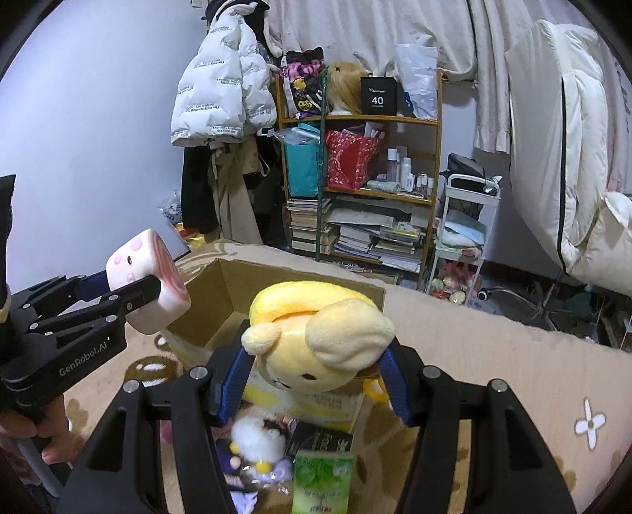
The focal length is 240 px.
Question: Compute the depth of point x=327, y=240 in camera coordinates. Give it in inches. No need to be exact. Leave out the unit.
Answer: 46

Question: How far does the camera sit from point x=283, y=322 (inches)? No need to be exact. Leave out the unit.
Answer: 4

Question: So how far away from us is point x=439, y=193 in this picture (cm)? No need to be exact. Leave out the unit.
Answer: 93

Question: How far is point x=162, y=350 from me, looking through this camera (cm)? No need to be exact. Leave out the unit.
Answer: 32

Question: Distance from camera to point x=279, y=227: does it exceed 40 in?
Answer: yes

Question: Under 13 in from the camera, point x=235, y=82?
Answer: no

